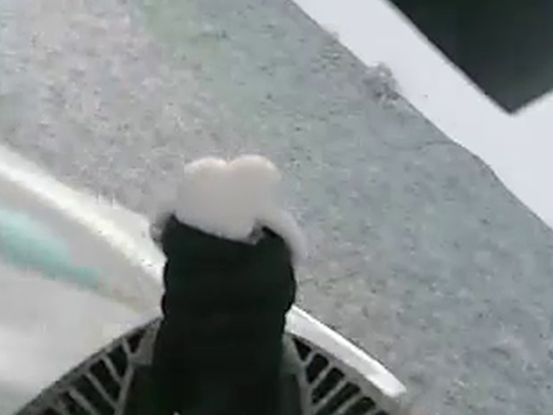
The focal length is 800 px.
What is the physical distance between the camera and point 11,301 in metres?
0.287

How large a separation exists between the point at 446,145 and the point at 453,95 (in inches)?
1.82

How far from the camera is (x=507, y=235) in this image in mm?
451

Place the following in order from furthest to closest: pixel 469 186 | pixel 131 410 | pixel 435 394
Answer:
pixel 469 186 > pixel 435 394 > pixel 131 410

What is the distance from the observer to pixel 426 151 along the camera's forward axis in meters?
0.485

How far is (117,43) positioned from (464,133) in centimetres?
22.7

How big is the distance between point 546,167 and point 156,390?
16.17 inches

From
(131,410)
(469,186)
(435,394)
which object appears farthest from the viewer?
(469,186)

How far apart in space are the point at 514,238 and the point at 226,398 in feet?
1.173

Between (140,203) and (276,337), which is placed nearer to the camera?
(276,337)

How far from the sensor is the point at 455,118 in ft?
1.722

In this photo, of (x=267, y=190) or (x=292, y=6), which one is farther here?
(x=292, y=6)

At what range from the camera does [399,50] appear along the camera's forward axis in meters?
0.547

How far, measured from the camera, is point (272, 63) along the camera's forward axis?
499mm

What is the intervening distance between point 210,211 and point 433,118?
1.421ft

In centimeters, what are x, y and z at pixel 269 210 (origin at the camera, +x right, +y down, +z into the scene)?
(-0.1, 0.0, 12.1)

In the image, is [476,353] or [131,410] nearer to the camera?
[131,410]

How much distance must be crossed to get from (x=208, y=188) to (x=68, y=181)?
0.249 meters

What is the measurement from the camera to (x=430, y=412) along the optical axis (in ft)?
1.096

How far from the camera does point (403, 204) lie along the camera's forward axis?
0.436m

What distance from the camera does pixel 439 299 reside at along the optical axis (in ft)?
1.275

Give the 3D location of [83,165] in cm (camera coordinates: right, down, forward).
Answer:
(-8.8, -1.9, 36.6)

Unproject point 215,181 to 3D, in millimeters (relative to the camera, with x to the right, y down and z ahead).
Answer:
(-9, -4, 120)
